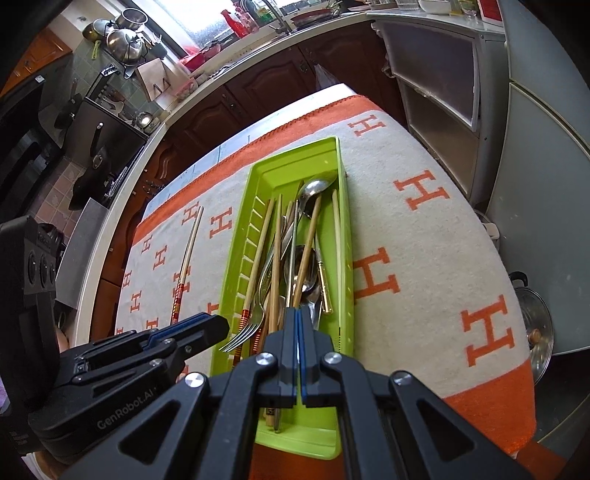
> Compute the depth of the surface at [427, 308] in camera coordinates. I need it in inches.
6.1 in or so.
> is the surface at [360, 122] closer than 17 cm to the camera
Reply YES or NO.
NO
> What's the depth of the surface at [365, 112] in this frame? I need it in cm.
The depth is 29.8 cm.
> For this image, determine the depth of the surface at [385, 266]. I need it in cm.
That's 18.8 cm.
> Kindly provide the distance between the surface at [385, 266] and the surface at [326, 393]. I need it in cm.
Approximately 14.5 cm.
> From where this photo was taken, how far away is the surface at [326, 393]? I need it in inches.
The camera is 2.6 in from the surface at [326, 393].
